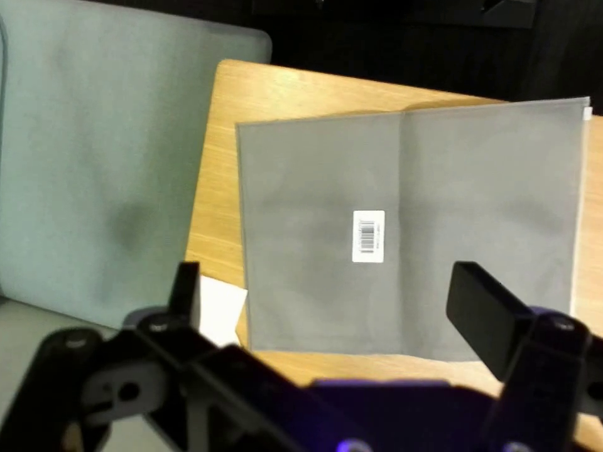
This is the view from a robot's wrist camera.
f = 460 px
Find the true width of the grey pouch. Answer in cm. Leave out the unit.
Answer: 34.4
